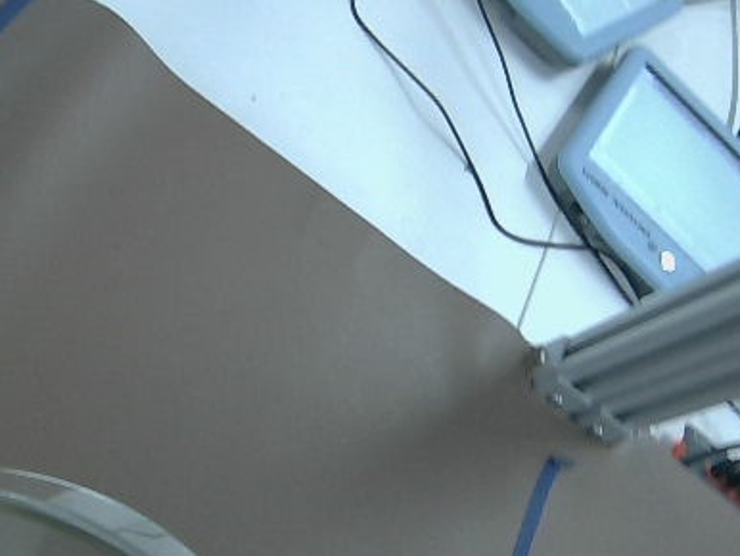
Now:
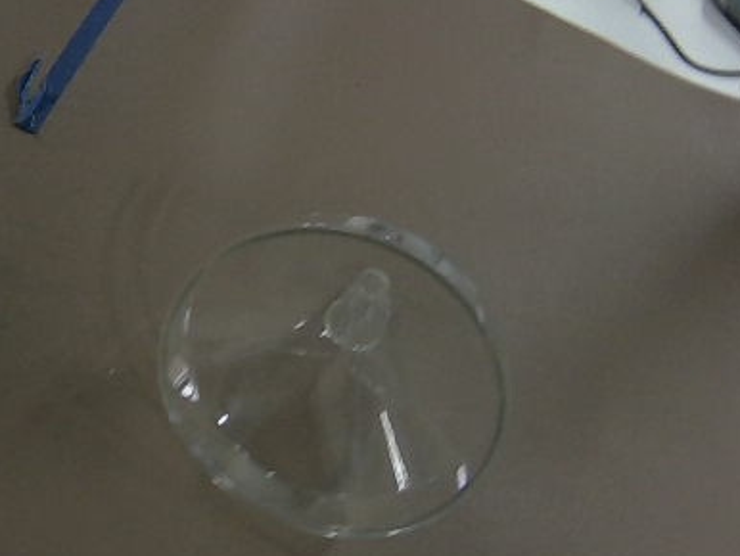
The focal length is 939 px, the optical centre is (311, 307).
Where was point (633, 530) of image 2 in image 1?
out of view
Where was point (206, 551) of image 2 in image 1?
out of view
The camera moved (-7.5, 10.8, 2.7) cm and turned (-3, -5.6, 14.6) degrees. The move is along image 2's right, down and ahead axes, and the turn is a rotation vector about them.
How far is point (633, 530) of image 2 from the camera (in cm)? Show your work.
Match in image 1: out of view, so can't triangulate
Depth ≈ 35.9 cm
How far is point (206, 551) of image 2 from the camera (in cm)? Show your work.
Match in image 1: out of view, so can't triangulate
Depth ≈ 30.9 cm
